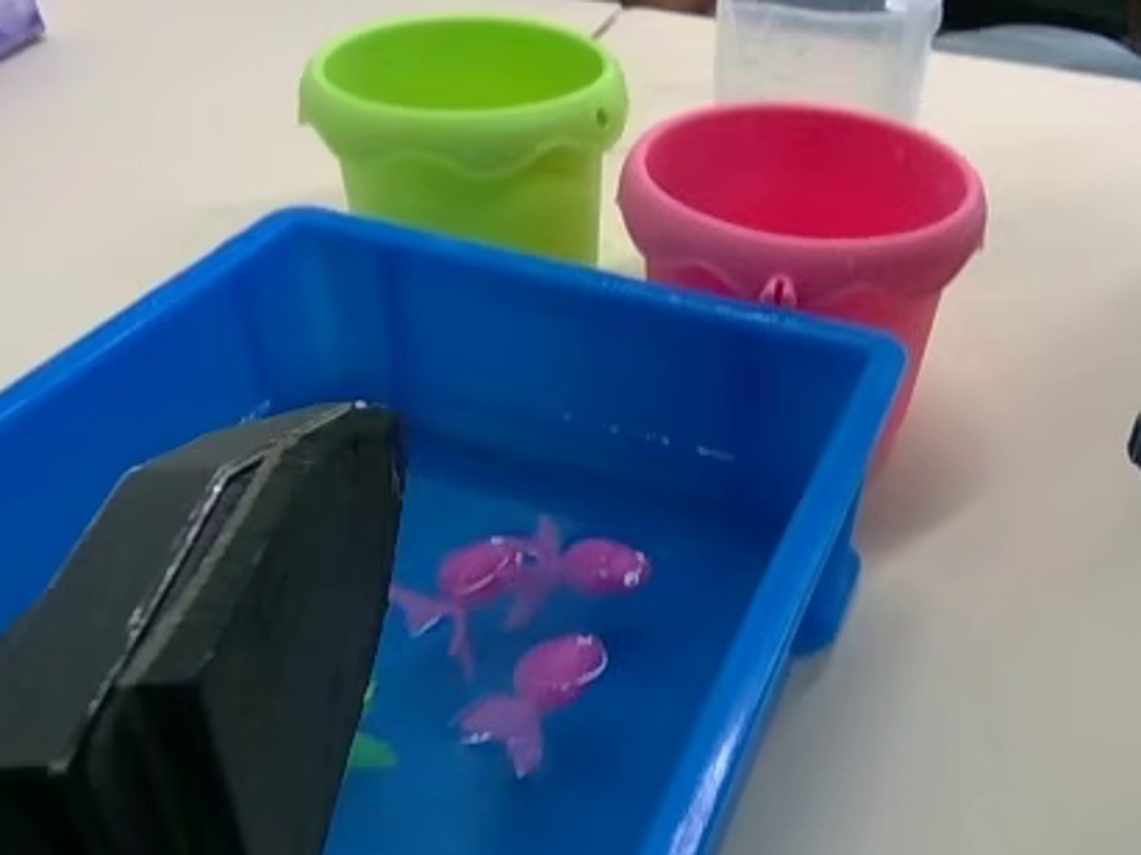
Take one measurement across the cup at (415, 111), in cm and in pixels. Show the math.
Physical size ≈ 10.1 cm
Edges: (301, 86), (605, 153)
Size in pixels = √((605 − 301)² + (153 − 86)²) = 311 px
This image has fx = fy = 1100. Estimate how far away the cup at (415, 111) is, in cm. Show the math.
Depth = focal length × physical size ÷ size in pixels = 1100 × 10.1 ÷ 311 = 35.7 cm
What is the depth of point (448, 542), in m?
0.31
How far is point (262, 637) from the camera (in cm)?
6.4
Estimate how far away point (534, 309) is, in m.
0.30
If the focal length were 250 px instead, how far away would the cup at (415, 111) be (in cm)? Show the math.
Depth = focal length × physical size ÷ size in pixels = 250 × 10.1 ÷ 311 = 8.1 cm
